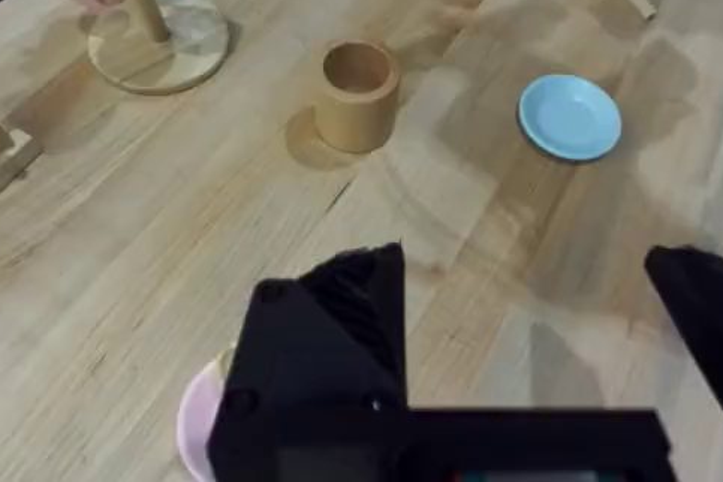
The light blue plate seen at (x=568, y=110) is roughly 3 inches across.
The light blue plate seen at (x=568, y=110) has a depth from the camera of 17 inches.
